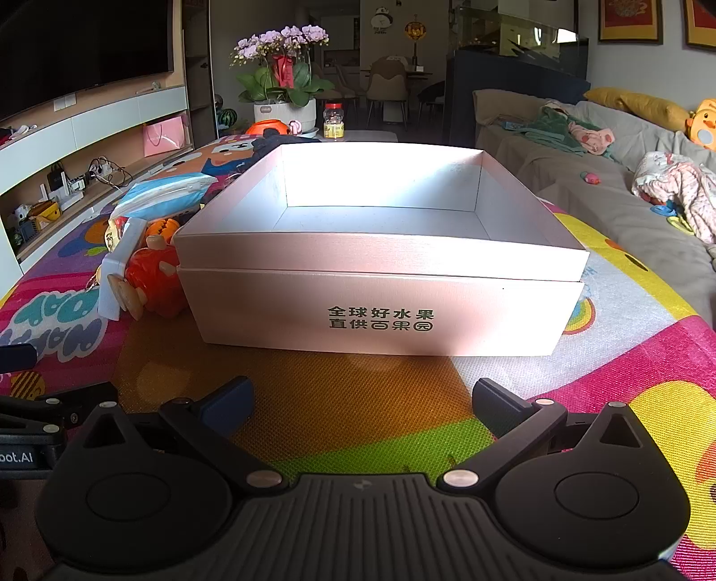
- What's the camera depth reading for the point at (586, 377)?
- 152 millimetres.
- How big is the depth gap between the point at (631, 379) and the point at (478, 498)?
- 95 millimetres.
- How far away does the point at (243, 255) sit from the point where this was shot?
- 128 millimetres.
